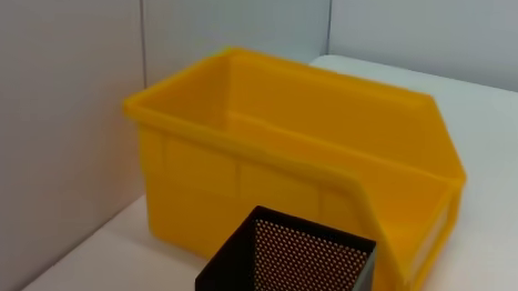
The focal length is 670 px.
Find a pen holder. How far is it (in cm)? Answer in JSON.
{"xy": [288, 281], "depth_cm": 38.7}
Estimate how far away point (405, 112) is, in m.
0.508
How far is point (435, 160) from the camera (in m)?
0.510
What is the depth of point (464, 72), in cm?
85.0
